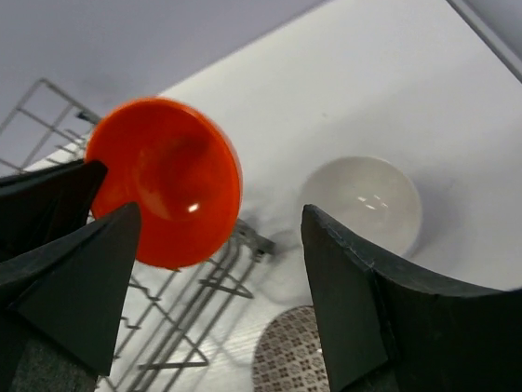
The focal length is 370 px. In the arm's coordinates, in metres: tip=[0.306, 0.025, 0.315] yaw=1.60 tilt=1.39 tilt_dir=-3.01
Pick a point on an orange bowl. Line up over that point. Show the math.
Orange bowl: at (169, 158)
Going straight down, the gripper lands at: (360, 304)
Offset right in the image: about -0.081 m
Offset up in the image: about 0.078 m
Image right, in the arm's axes = (cos(yaw), sin(yaw)) = (cos(1.60), sin(1.60)) = (-0.029, 1.000)
Image up, in the arm's axes = (-sin(yaw), cos(yaw)) = (-1.000, -0.029)
Move = offset right * image right + offset up * image up = -0.081 * (-0.029, 1.000) + 0.078 * (-1.000, -0.029) = (-0.076, -0.083) m
New position = tip + move = (0.306, 0.025) + (-0.076, -0.083) = (0.230, -0.058) m
Length of the move = sqrt((-0.076)^2 + (-0.083)^2) = 0.113 m
Already lined up (within 0.02 m)? 0.113 >= 0.02, so no
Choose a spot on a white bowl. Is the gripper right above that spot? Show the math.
White bowl: at (361, 191)
Going straight down, the gripper lands at: (360, 304)
Offset right in the image: about 0.025 m
Offset up in the image: about 0.110 m
Image right, in the arm's axes = (cos(yaw), sin(yaw)) = (cos(1.60), sin(1.60)) = (-0.029, 1.000)
Image up, in the arm's axes = (-sin(yaw), cos(yaw)) = (-1.000, -0.029)
Move = offset right * image right + offset up * image up = 0.025 * (-0.029, 1.000) + 0.110 * (-1.000, -0.029) = (-0.111, 0.022) m
New position = tip + move = (0.306, 0.025) + (-0.111, 0.022) = (0.195, 0.047) m
Length of the move = sqrt((-0.111)^2 + 0.022^2) = 0.113 m
Lined up (within 0.02 m)? 0.113 >= 0.02, so no
